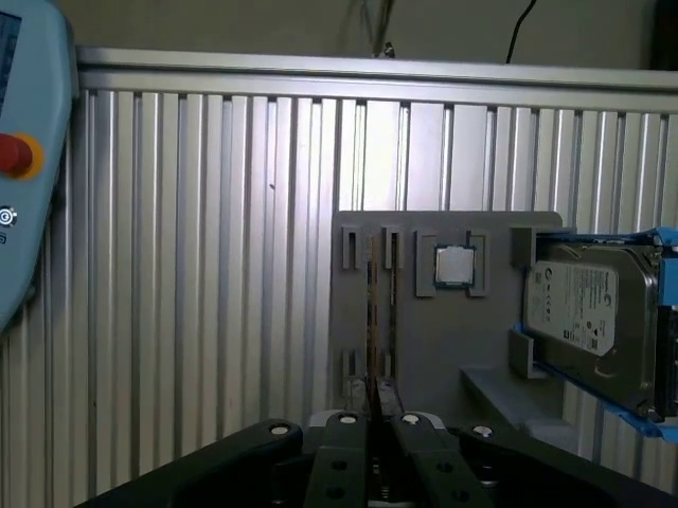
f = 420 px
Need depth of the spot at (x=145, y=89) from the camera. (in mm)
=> 362
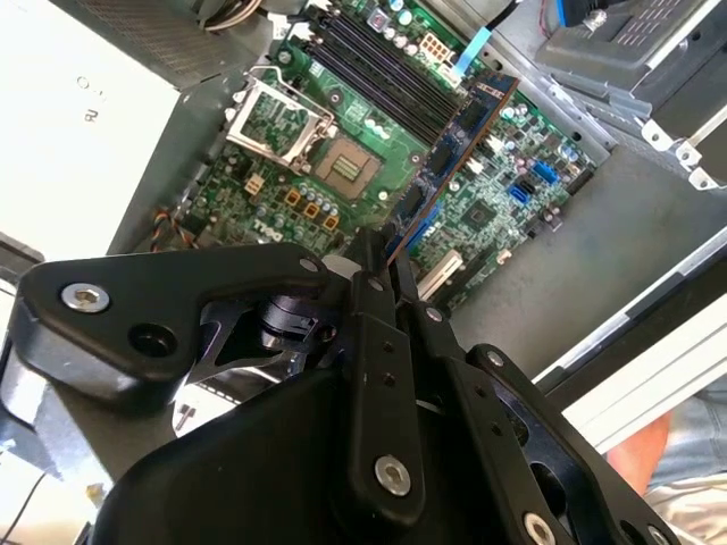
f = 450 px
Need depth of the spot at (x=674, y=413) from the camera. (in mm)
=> 728
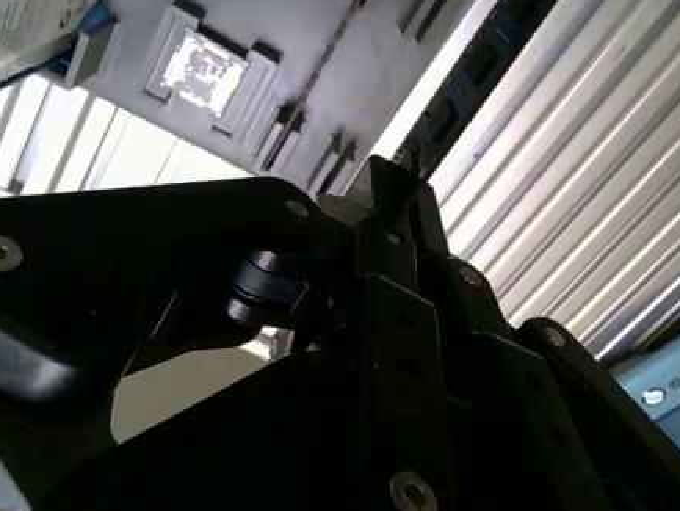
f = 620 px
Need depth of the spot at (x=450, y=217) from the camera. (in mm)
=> 401
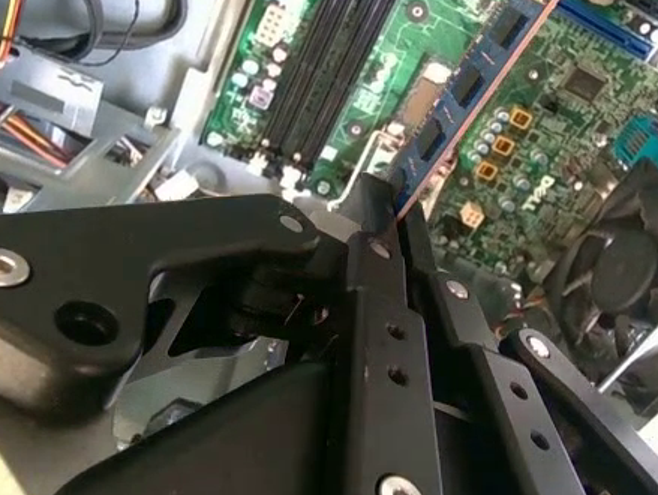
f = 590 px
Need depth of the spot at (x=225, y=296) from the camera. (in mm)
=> 109
